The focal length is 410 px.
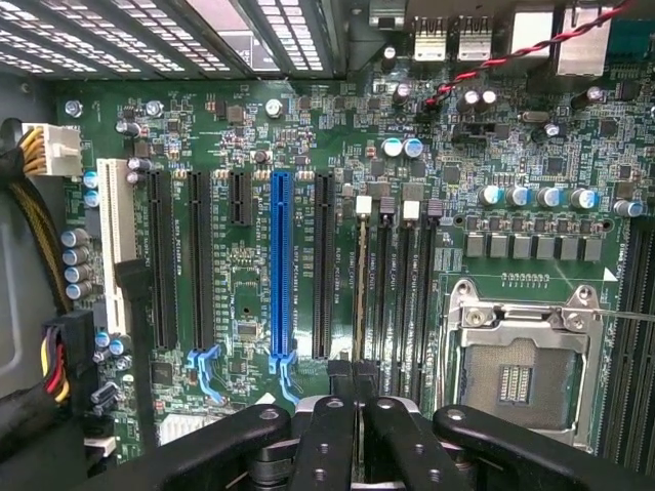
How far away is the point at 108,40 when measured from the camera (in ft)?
0.457

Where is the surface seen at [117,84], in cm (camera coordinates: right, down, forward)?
(-10.1, -7.7, 19.3)

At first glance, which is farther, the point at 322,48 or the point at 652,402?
the point at 652,402

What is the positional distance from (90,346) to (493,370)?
204 millimetres

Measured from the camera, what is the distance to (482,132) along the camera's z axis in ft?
0.567

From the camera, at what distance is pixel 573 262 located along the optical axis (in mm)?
185

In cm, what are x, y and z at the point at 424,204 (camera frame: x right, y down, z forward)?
(4.5, -1.9, 18.6)

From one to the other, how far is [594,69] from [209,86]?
159mm

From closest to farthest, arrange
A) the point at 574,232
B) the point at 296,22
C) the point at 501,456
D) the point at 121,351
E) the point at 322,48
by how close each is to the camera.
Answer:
the point at 501,456
the point at 296,22
the point at 322,48
the point at 574,232
the point at 121,351

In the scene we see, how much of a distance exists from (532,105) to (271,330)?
0.157 meters

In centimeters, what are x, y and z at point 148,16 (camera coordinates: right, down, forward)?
(-5.3, -6.8, 11.9)

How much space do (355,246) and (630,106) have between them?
13.5 centimetres

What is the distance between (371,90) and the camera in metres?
0.183

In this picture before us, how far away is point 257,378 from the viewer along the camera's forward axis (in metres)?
0.208

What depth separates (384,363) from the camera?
198mm

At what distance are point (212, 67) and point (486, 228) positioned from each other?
0.461ft

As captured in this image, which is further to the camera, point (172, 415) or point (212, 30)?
point (172, 415)

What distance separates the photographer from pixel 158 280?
0.650ft

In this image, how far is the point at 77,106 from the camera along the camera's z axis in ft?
0.636

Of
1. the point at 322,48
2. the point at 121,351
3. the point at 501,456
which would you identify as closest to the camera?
the point at 501,456

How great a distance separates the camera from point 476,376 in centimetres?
19.5

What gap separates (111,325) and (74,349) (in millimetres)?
22

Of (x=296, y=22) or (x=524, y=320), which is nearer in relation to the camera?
(x=296, y=22)
